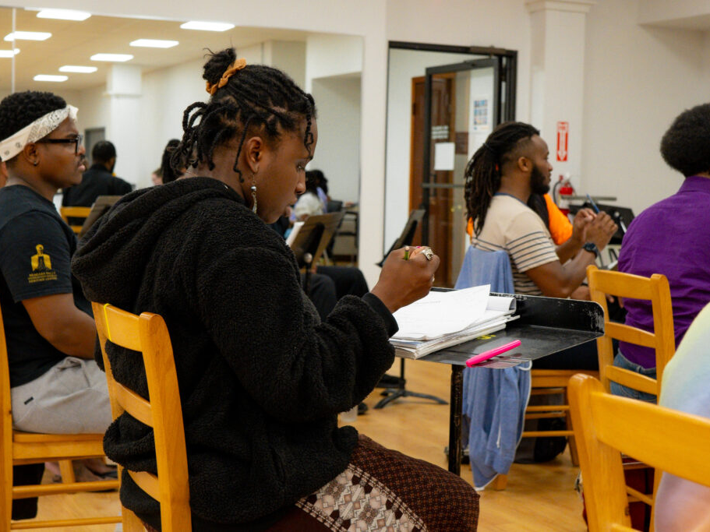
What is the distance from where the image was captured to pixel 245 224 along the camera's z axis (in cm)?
121

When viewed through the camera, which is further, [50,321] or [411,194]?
[411,194]

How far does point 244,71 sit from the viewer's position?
1.38 metres

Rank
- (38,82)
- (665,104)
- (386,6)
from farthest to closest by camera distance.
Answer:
1. (665,104)
2. (386,6)
3. (38,82)

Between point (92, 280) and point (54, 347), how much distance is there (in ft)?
3.23

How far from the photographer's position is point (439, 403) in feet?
14.1

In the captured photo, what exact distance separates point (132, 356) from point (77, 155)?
4.32ft

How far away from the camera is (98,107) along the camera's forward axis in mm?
5589

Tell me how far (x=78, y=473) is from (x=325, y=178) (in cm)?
366

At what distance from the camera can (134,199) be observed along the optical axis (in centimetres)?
131

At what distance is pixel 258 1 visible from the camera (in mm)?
5801

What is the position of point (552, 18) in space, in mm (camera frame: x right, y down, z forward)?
(1628, -2038, 6861)

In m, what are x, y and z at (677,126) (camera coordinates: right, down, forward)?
(0.95, -0.41, 2.45)

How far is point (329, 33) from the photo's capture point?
19.7 feet

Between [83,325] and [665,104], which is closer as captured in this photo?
[83,325]

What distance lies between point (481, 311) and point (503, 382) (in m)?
1.33

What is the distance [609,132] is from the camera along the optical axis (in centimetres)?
736

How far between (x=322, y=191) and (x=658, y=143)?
3.24 m

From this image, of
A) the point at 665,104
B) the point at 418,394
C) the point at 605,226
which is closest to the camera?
the point at 605,226

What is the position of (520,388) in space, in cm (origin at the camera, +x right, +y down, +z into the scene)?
(59, 43, 296)

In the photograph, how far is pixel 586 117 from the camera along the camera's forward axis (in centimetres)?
724

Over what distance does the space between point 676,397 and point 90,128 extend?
534 centimetres
